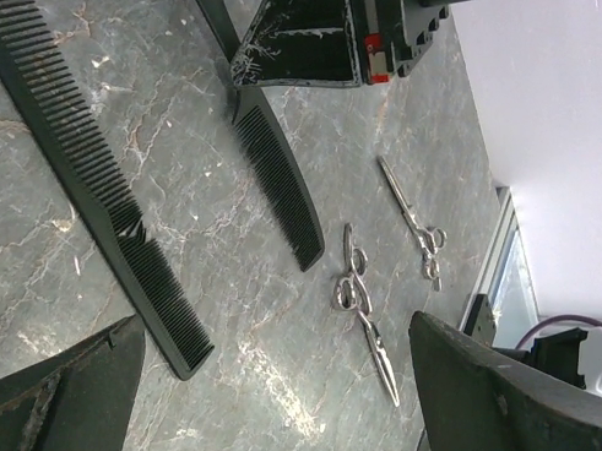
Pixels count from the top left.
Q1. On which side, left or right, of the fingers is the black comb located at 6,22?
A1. My answer: left.

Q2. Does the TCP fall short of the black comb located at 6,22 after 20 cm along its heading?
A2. no

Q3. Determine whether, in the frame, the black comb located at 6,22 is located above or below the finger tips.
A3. The black comb located at 6,22 appears above the finger tips in the frame.

